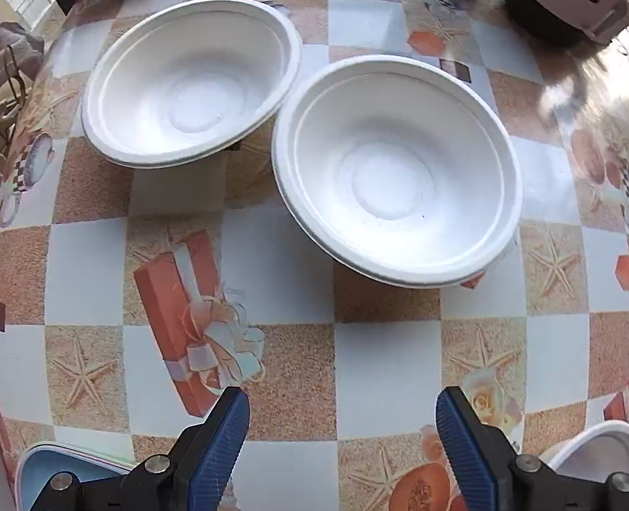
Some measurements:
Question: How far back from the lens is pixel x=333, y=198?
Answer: 19.7 cm.

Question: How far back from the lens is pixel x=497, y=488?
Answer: 5.7 cm.

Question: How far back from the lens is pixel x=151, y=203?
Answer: 19.3 cm.

